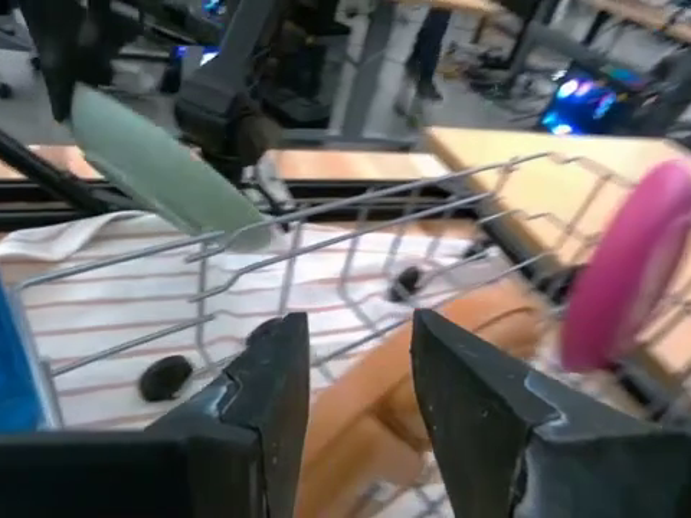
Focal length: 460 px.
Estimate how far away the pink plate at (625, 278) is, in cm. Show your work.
Physical size ≈ 17.4 cm
Edges: (572, 370), (686, 169)
Size in the image = √((686 − 572)² + (370 − 169)²) = 231 px
Depth = focal length × physical size / size in the image = 460 × 17.4 / 231 = 34.6 cm
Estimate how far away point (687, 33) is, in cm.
220.3
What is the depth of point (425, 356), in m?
0.093
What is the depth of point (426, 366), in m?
0.093
